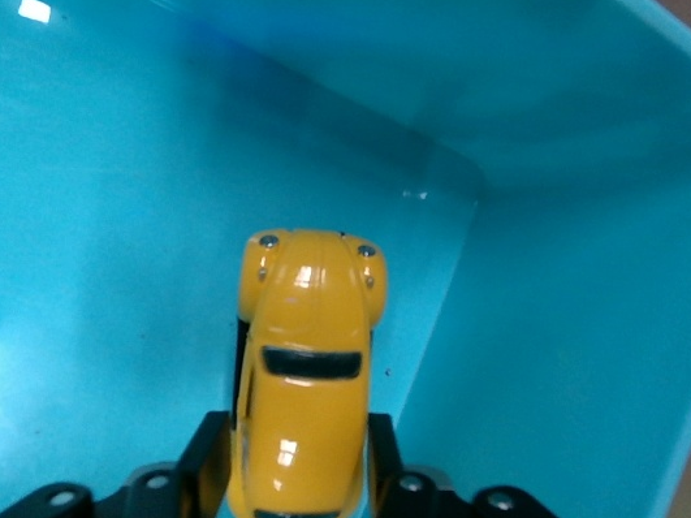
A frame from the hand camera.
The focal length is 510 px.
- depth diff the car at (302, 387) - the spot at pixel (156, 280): -0.022 m
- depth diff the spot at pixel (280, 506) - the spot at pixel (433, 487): 0.026 m
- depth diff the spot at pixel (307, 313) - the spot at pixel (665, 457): 0.030 m
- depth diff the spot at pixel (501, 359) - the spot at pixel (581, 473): 0.036 m
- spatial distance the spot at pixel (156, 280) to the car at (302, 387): 0.062 m
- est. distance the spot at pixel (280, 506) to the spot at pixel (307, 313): 0.055 m
